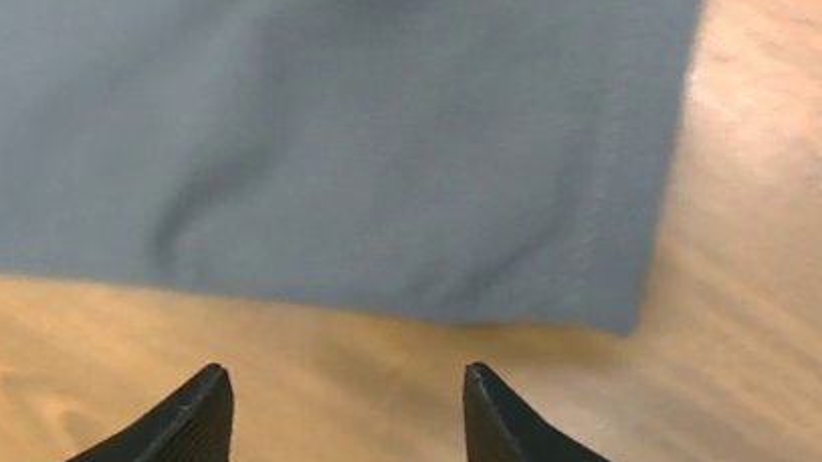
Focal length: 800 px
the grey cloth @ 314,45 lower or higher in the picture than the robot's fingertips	higher
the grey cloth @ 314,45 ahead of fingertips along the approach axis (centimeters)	6.9
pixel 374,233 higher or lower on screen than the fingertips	higher
